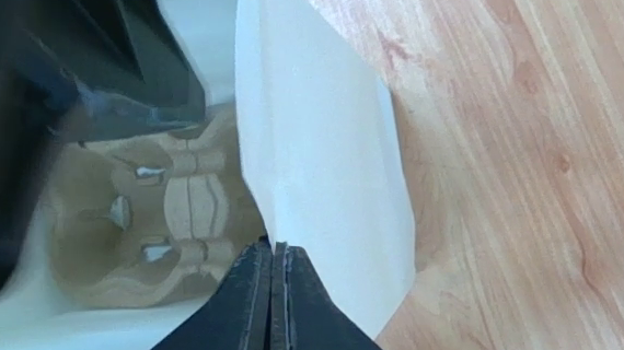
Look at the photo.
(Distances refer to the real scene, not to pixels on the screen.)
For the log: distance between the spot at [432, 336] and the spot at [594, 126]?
about 143 mm
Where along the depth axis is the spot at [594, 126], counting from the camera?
about 384 mm
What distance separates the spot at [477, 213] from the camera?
about 395 mm
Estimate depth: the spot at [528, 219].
about 390 mm
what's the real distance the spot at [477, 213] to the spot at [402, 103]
about 75 mm
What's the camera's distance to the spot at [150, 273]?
about 403 mm
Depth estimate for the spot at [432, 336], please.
about 399 mm
